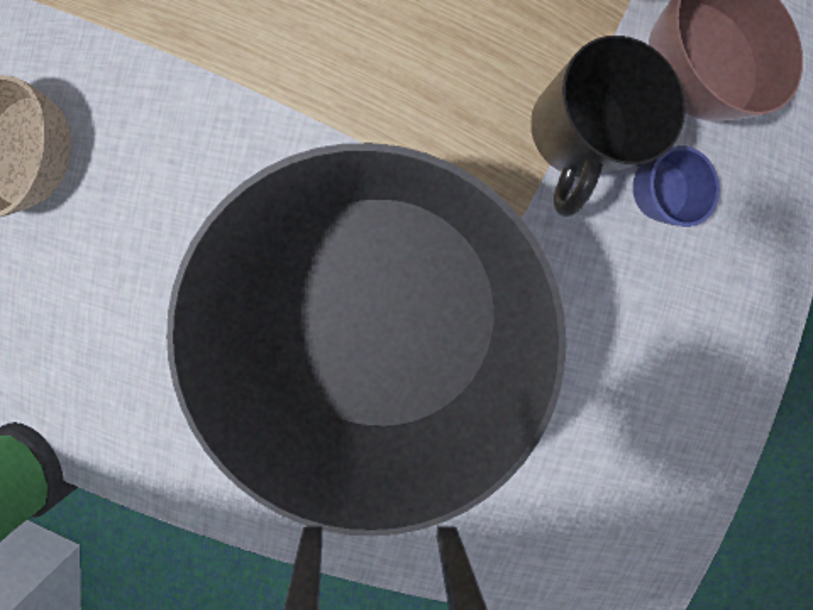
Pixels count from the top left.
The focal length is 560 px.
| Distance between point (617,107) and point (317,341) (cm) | 26.9 cm |
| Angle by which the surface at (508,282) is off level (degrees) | 76 degrees |
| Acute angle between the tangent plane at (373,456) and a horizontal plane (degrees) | 76 degrees |
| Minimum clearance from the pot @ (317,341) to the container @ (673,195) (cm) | 10.1 cm |
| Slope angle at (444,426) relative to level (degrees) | 72 degrees |
